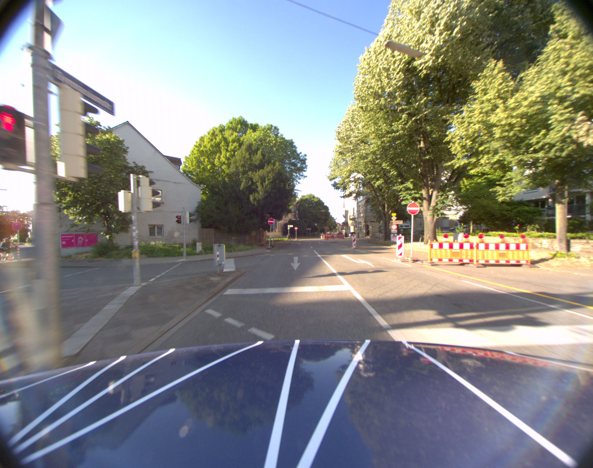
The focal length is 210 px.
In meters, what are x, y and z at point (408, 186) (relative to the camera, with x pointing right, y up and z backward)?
(9.63, 4.32, -18.15)

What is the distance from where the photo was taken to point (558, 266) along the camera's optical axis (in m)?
8.37

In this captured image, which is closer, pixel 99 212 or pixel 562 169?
pixel 562 169

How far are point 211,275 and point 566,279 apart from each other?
12.8m

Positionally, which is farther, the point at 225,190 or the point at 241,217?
the point at 225,190

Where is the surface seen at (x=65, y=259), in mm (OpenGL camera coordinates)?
(-16820, -1636, -15064)

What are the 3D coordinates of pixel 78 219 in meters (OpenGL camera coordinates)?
(-14.96, 1.18, -14.22)

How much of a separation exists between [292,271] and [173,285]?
450 cm

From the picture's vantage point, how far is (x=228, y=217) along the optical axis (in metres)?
19.9

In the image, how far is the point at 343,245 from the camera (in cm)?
2408

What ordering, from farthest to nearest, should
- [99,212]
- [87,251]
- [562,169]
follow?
[87,251], [99,212], [562,169]

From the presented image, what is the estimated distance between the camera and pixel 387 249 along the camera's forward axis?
18.6 meters

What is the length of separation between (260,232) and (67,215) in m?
15.8

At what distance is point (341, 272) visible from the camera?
846 centimetres

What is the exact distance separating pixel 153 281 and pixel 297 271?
18.4ft

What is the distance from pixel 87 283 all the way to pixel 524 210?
36931mm

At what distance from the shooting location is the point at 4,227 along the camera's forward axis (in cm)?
4062

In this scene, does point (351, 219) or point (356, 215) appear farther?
point (351, 219)

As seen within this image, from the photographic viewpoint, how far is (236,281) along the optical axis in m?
7.33

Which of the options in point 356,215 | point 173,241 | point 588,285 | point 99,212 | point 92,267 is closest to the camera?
point 588,285

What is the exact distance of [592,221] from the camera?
1949 cm

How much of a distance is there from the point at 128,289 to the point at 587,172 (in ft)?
55.1

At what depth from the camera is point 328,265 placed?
10.3 meters
